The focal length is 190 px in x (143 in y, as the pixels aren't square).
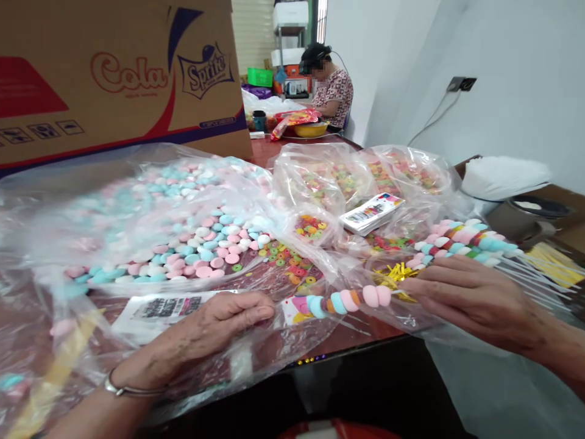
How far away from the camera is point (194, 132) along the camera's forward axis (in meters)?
0.589

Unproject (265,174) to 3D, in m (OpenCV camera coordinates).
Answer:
(-0.075, -0.166, 0.533)

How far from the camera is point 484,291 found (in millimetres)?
154

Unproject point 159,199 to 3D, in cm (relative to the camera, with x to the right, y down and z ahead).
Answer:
(-30.4, -6.2, 44.4)

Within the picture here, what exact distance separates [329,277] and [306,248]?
0.074 metres

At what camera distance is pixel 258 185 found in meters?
0.477

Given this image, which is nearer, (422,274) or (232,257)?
(422,274)

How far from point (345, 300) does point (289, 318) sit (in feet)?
0.221

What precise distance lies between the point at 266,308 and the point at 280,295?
0.313 ft

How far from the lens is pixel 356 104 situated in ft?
6.865

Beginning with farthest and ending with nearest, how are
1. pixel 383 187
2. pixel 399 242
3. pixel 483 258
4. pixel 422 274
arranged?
pixel 383 187
pixel 399 242
pixel 483 258
pixel 422 274

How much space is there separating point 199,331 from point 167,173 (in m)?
0.463

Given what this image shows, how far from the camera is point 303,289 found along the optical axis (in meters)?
0.308

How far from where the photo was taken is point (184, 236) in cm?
37.4

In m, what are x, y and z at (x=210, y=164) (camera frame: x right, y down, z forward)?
(-0.221, -0.197, 0.522)

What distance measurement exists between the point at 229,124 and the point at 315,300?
0.755 m

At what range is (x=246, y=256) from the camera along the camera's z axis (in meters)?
0.384

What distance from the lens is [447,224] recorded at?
0.367 m

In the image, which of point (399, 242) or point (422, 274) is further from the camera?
point (399, 242)

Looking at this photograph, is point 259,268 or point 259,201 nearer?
point 259,268

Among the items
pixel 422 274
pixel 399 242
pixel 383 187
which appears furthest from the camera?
pixel 383 187

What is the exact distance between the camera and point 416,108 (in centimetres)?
135.2

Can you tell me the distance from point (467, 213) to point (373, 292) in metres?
0.374
